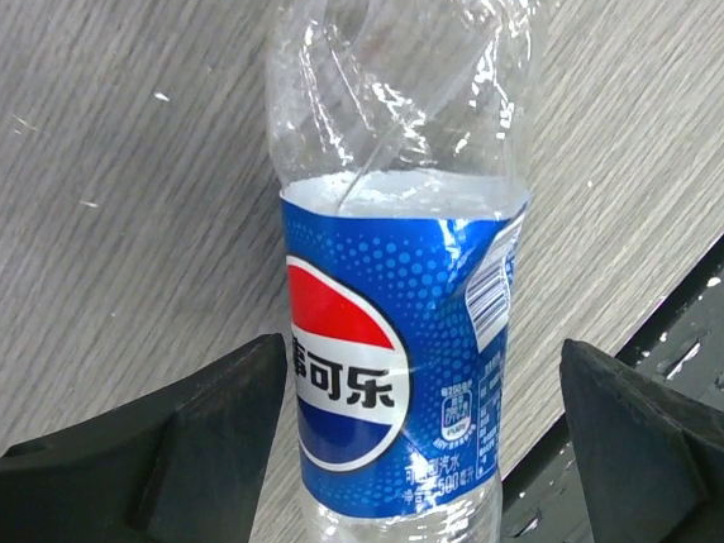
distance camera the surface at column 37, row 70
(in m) 0.138
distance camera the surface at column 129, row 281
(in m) 0.163
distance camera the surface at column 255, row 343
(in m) 0.135
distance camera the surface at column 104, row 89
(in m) 0.141
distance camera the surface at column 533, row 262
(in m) 0.176
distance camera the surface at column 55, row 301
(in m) 0.163
